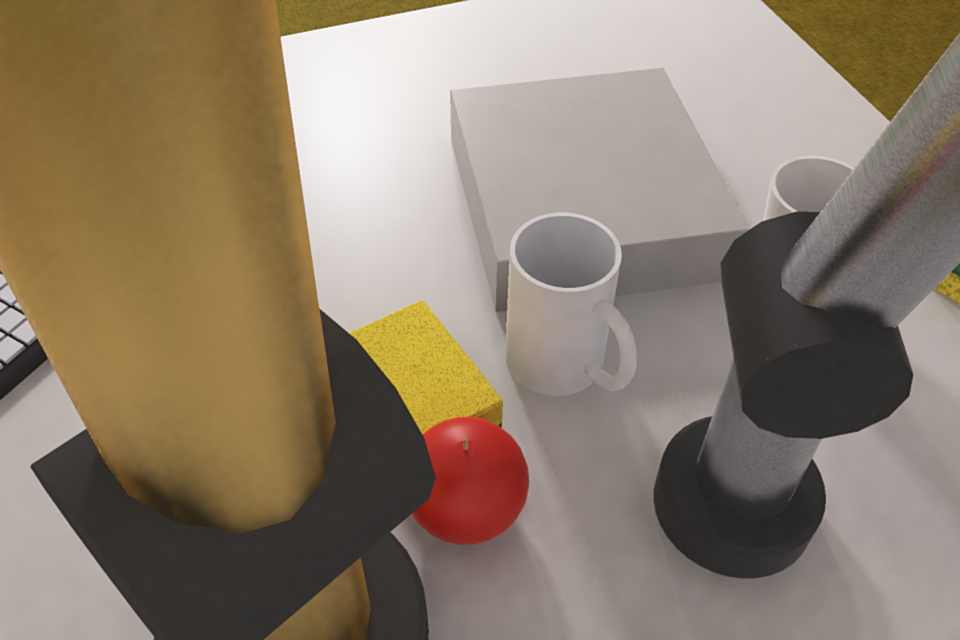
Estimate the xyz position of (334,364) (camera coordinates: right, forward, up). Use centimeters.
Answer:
(-5.7, 36.1, -1.7)

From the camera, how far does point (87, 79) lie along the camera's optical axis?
177 mm

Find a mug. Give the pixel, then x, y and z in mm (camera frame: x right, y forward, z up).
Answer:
(565,319), at (53, 569, 0)

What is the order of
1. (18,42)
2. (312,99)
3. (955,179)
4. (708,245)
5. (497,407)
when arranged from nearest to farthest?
1. (18,42)
2. (955,179)
3. (497,407)
4. (708,245)
5. (312,99)

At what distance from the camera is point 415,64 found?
88.2 centimetres

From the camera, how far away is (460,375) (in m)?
0.601

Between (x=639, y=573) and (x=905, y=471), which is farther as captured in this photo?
(x=905, y=471)

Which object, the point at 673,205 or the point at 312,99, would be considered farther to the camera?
the point at 312,99

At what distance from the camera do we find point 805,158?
2.093 ft

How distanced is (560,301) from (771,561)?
19.1 cm

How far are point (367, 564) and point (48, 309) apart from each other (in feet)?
1.022

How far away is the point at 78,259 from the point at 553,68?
71.9cm

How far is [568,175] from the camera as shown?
69.6cm

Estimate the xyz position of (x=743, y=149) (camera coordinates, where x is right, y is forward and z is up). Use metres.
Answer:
(0.228, 0.802, 0.148)

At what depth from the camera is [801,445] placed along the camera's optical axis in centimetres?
47.1

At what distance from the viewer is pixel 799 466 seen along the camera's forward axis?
49.2 centimetres

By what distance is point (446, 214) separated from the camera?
74.6 centimetres

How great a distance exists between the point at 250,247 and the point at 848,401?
0.296 m
